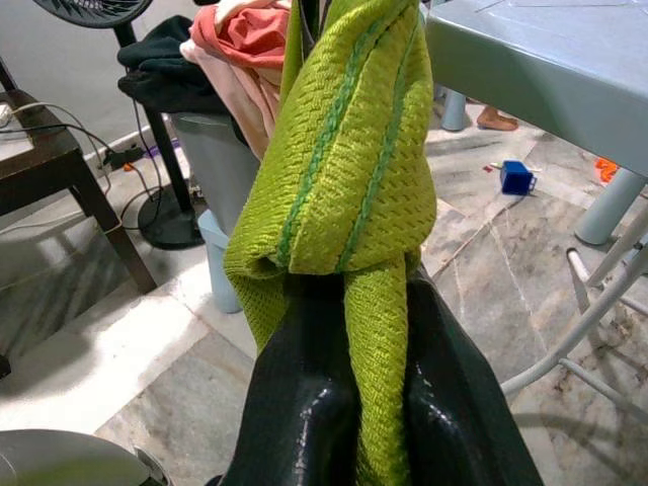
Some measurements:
Guess how far the surface at (456,282) is from the lens. -> 107.3 cm
please estimate depth for the surface at (397,69) -> 6.2 cm
Quick sanity check: the surface at (591,181) more than 80 cm out from the camera? Yes or no? -> Yes
Estimate the distance that separates the surface at (392,160) and the surface at (591,181). -> 150.3 cm
please estimate depth for the surface at (439,276) -> 108.8 cm
Is the surface at (423,199) farther from the camera than the surface at (192,390)? Yes or no? -> No
Depth reading at the surface at (392,160)? -> 6.1 cm
